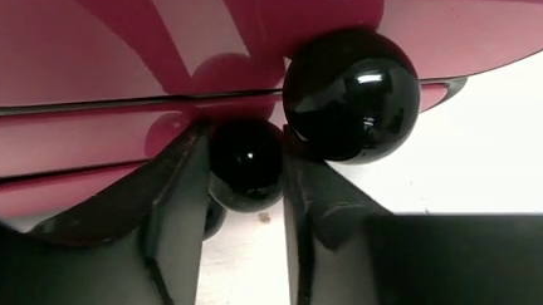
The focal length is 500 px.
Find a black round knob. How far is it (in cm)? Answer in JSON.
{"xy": [352, 87], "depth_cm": 10.1}
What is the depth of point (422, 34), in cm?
12.1
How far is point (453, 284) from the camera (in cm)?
3.1
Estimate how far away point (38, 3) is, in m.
0.076
